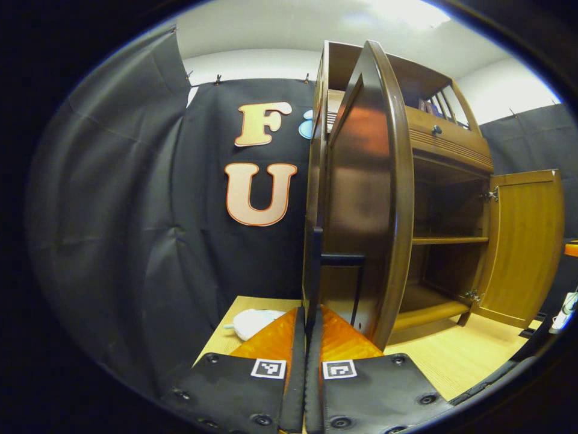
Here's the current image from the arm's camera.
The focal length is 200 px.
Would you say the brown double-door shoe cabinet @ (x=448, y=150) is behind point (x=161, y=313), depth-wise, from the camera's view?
no
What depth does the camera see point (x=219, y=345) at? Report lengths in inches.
15 inches
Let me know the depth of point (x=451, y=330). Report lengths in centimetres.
36 centimetres
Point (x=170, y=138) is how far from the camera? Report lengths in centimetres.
76 centimetres
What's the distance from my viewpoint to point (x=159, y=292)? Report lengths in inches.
26 inches
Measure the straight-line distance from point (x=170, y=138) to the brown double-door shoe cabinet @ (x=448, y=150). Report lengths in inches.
45 inches
